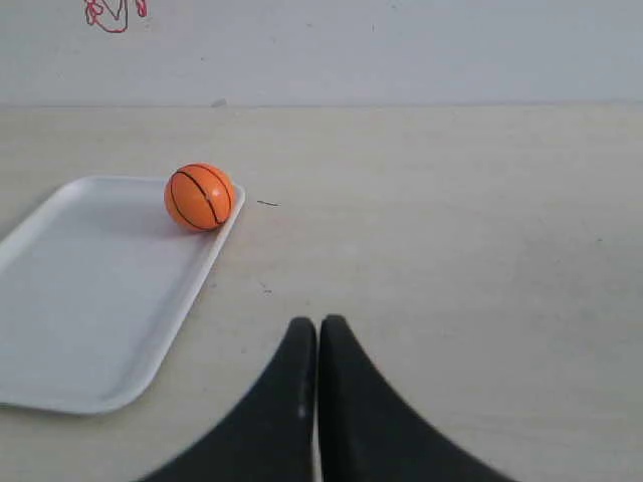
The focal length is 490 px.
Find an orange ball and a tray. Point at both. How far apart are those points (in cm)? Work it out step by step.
Orange ball: pixel (199, 197), depth ≈ 41.2 cm
Tray: pixel (91, 302), depth ≈ 38.1 cm
Difference in the image plane ≈ 11.1 cm
Depth difference = 41.2 − 38.1 = 3.1 cm
Distance = √(difference in the image plane² + depth difference²) = √(11.1² + 3.1²) = 11.5 cm
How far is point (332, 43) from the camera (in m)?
0.625
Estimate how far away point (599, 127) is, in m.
0.587
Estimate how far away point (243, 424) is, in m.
0.073
